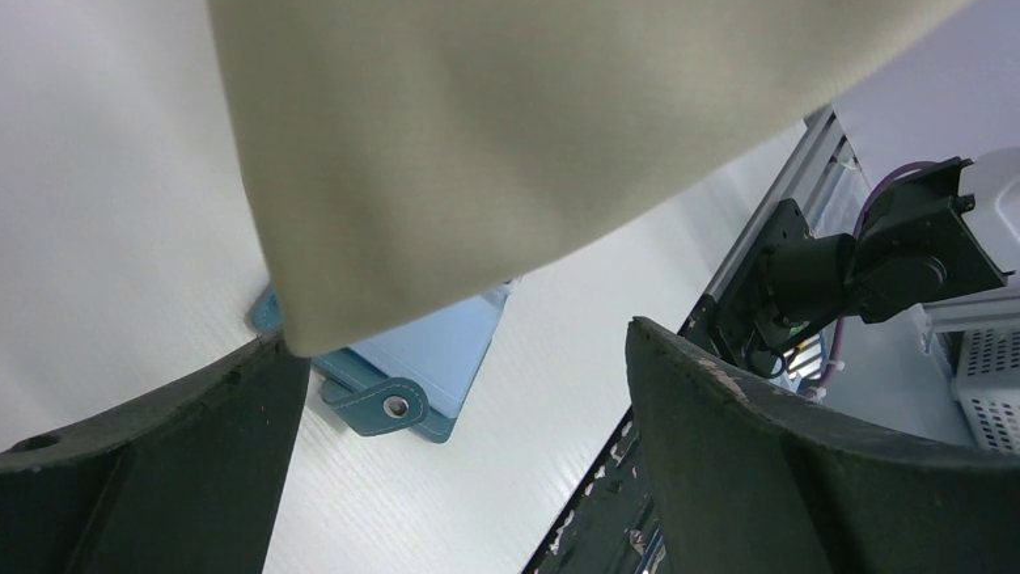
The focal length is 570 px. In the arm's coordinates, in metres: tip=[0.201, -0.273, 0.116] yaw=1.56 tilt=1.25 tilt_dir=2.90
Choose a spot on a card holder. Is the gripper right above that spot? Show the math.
Card holder: at (417, 396)
Going straight down, the gripper lands at: (328, 367)
Gap right in the picture ≈ 0.022 m
Gap up in the picture ≈ -0.013 m
Picture right, in the arm's axes = (cos(yaw), sin(yaw)) = (cos(1.56), sin(1.56)) = (0.011, 1.000)
Picture up, in the arm's axes = (-sin(yaw), cos(yaw)) = (-1.000, 0.011)
Move = gap right * picture right + gap up * picture up = 0.022 * (0.011, 1.000) + (-0.013) * (-1.000, 0.011) = (0.013, 0.022) m
Target = tip + move = (0.201, -0.273) + (0.013, 0.022) = (0.214, -0.251) m
Length of the move = sqrt(0.013^2 + 0.022^2) = 0.026 m
Lined up (within 0.02 m)? 0.026 >= 0.02, so no
